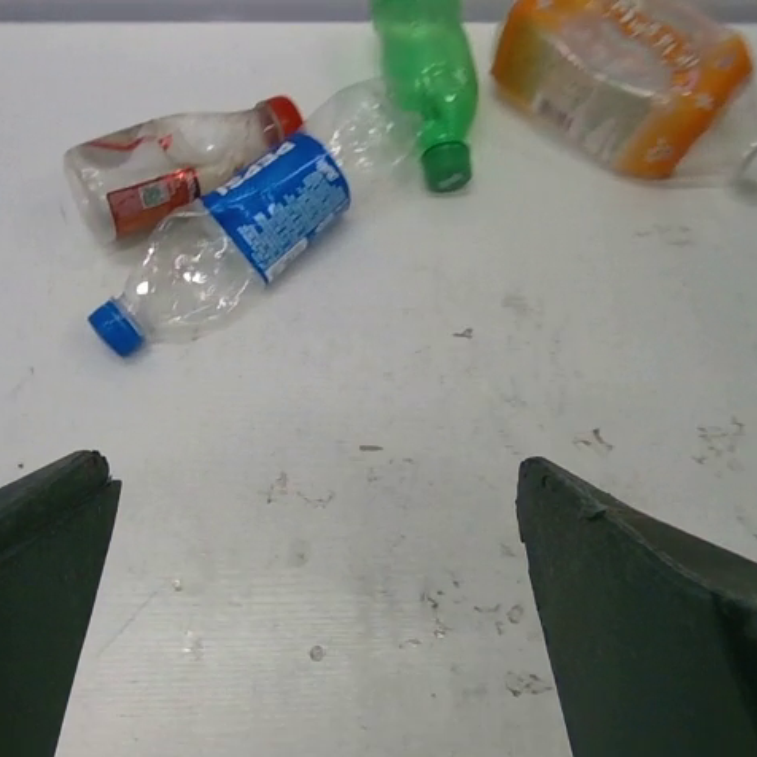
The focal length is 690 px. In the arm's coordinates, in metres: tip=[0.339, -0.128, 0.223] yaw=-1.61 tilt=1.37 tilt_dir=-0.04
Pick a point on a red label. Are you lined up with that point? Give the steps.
Red label: pixel (151, 202)
Spot straight below the gripper: (323, 626)
Error right in the picture ≈ -0.105 m
Error up in the picture ≈ 0.229 m
Picture right, in the arm's axes = (cos(yaw), sin(yaw)) = (cos(-1.61), sin(-1.61)) = (-0.039, -0.999)
Picture up, in the arm's axes = (-sin(yaw), cos(yaw)) = (0.999, -0.039)
Move = error right * picture right + error up * picture up = -0.105 * (-0.039, -0.999) + 0.229 * (0.999, -0.039) = (0.233, 0.096) m
Target = tip + move = (0.339, -0.128) + (0.233, 0.096) = (0.572, -0.032) m
Length of the move = sqrt(0.233^2 + 0.096^2) = 0.252 m
Lined up (within 0.02 m)? 0.252 >= 0.02, so no
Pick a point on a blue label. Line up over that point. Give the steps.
Blue label: pixel (253, 223)
Spot straight below the gripper: (323, 626)
Error right in the picture ≈ -0.043 m
Error up in the picture ≈ 0.213 m
Picture right, in the arm's axes = (cos(yaw), sin(yaw)) = (cos(-1.61), sin(-1.61)) = (-0.039, -0.999)
Picture up, in the arm's axes = (-sin(yaw), cos(yaw)) = (0.999, -0.039)
Move = error right * picture right + error up * picture up = -0.043 * (-0.039, -0.999) + 0.213 * (0.999, -0.039) = (0.214, 0.035) m
Target = tip + move = (0.339, -0.128) + (0.214, 0.035) = (0.553, -0.093) m
Length of the move = sqrt(0.214^2 + 0.035^2) = 0.217 m
Lined up to begin with (within 0.02 m)? 0.217 >= 0.02, so no
